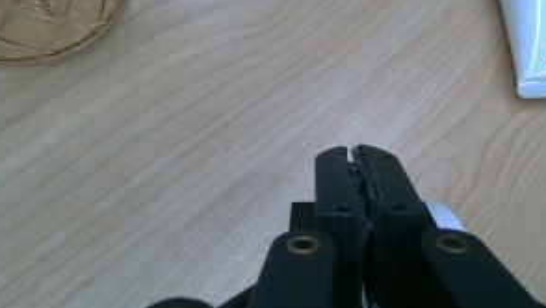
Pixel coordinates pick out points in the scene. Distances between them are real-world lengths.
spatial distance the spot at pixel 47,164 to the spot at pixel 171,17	7 centimeters
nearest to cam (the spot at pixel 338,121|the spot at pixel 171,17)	the spot at pixel 338,121
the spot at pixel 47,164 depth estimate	14 centimeters
